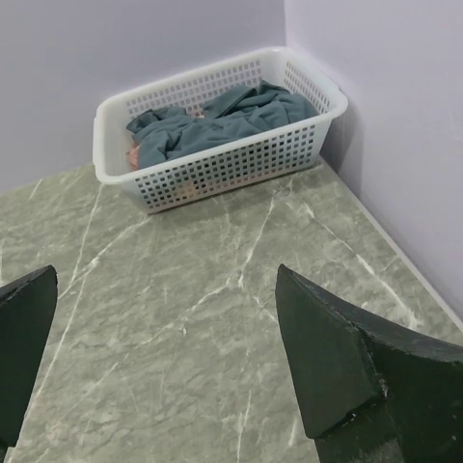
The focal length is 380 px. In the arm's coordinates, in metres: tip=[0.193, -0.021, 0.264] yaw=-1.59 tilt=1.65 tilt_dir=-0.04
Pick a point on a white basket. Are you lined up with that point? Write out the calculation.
White basket: pixel (267, 154)
Going straight down, the gripper lands at: (251, 453)
Error right in the picture ≈ 0.071 m
Error up in the picture ≈ 0.342 m
Picture right, in the arm's axes = (cos(yaw), sin(yaw)) = (cos(-1.59), sin(-1.59)) = (-0.019, -1.000)
Picture up, in the arm's axes = (-sin(yaw), cos(yaw)) = (1.000, -0.019)
Move = error right * picture right + error up * picture up = 0.071 * (-0.019, -1.000) + 0.342 * (1.000, -0.019) = (0.341, -0.077) m
Target = tip + move = (0.193, -0.021) + (0.341, -0.077) = (0.534, -0.098) m
Distance to move = sqrt(0.341^2 + (-0.077)^2) = 0.350 m
Lined up (within 0.02 m)? 0.350 >= 0.02, so no
